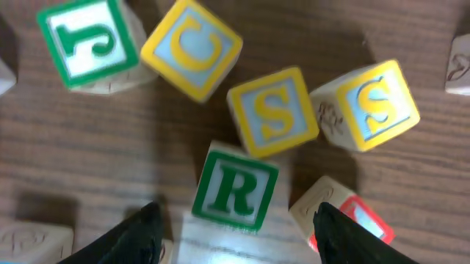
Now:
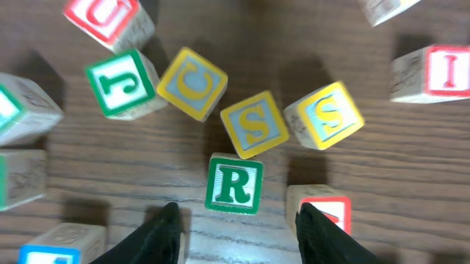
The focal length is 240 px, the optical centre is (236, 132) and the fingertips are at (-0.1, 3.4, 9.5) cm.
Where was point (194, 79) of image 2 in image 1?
[195, 42]
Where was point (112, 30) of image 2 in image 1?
out of view
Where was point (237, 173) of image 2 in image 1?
[242, 175]
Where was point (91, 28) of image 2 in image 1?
out of view
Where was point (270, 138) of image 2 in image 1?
[294, 132]
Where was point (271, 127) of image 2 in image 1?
[297, 118]
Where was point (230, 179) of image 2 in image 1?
[232, 182]
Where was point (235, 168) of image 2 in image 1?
[240, 168]
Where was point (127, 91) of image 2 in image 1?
[98, 52]
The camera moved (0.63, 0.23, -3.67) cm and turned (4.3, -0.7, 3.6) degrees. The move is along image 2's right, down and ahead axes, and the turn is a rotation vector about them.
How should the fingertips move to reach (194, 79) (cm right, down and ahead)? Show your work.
Match in image 1: (195, 42)
Lens distortion: small
Corrected for the turn = (195, 42) rotated by (-4.3, 0.7, -3.6) degrees = (194, 65)
Shift in y = 65 - 79 = -14 px
Pixels from centre = 65 - 132 = -67 px
Depth = (focal length * move down - pixels from centre * move ahead) / shift = (240 * 0.23 - (-67) * (-3.67)) / (-14) = (55.2 - 245.89) / (-14) = -190.69 / (-14) = 13.6 cm
Right of the camera = (x - centre x) * depth / focal length = (194 - 236) * 13.6 / 240 = -2.4 cm
Down from the camera = (y - centre y) * depth / focal length = (79 - 132) * 13.6 / 240 = -3.0 cm
Offset = (right, down, depth) - fingertips = (-2.4, -3.0, 13.6) - (-0.1, 3.4, 9.5) = (-2.3, -6.4, 4.1) cm
Would closing now pinch that exact spot? no
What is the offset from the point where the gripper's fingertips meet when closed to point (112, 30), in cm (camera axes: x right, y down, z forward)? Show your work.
Match in image 1: out of view, so can't triangulate
Estimated depth ~ 12.7 cm
Right of the camera ~ -6.7 cm
Down from the camera ~ -5.5 cm
Offset = (right, down, depth) - fingertips = (-6.7, -5.5, 12.7) - (-0.1, 3.4, 9.5) = (-6.6, -8.9, 3.2) cm
Would closing now pinch that exact spot? no
